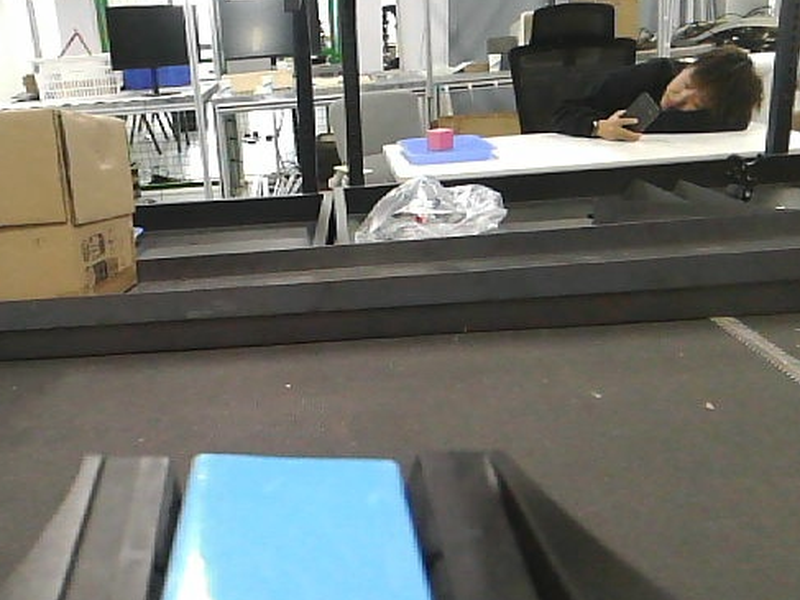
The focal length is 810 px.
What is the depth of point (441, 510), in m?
0.10
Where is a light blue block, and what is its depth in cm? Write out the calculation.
Location: (294, 558)
Endpoints: (165, 583), (429, 583)
Apparent size = 429 - 165 = 264 px
Physical size: about 2.7 cm
Depth = focal length * physical size / apparent size = 810 * 2.7 / 264 = 8.3 cm
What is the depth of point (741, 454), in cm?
64.7
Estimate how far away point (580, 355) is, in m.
0.84
